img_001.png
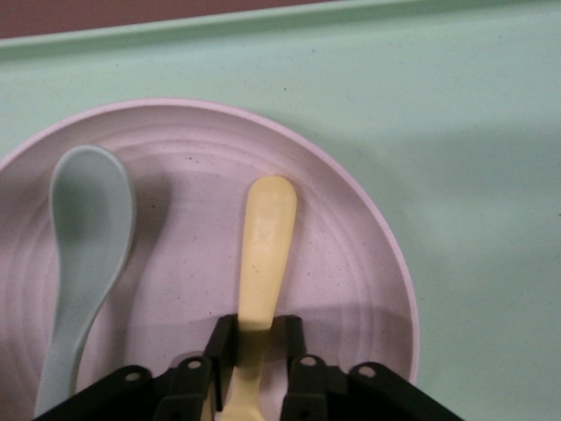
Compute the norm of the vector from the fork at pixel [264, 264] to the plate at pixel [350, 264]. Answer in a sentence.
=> The direct distance between the fork at pixel [264, 264] and the plate at pixel [350, 264] works out to 0.040 meters.
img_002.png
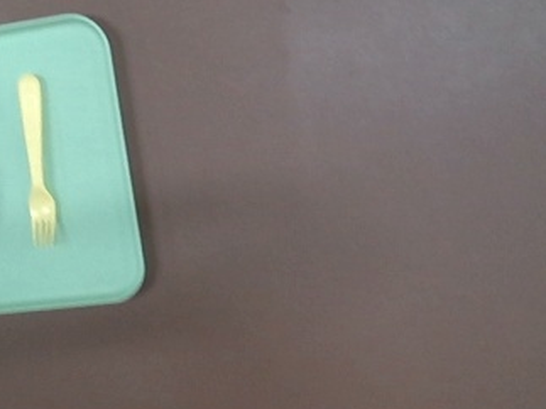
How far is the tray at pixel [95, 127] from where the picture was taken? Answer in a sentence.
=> The tray at pixel [95, 127] lies at roughly 0.596 meters from the camera.
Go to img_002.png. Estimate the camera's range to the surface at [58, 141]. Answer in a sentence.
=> From the look of it, the surface at [58, 141] is 0.600 meters from the camera.
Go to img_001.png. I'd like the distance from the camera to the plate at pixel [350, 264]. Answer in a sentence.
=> From where the picture was taken, the plate at pixel [350, 264] is about 0.154 meters away.
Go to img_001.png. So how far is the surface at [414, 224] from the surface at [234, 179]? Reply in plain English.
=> Straight-line distance, the surface at [414, 224] to the surface at [234, 179]: 0.085 meters.
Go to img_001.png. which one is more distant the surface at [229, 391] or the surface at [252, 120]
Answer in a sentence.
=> As for the surface at [229, 391] and the surface at [252, 120], the farther away is the surface at [229, 391].
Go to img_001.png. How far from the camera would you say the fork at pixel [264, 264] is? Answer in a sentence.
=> The scene depth at the fork at pixel [264, 264] is 0.144 meters.
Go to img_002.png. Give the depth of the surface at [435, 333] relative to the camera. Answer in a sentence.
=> The camera sees the surface at [435, 333] at a depth of 0.609 meters.
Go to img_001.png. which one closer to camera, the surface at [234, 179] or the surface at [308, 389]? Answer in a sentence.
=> Of the surface at [234, 179] and the surface at [308, 389], the one in front from the camera's view is the surface at [308, 389].
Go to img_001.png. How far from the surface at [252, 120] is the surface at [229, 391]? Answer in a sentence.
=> A straight line from the surface at [229, 391] to the surface at [252, 120] would be 0.118 meters long.
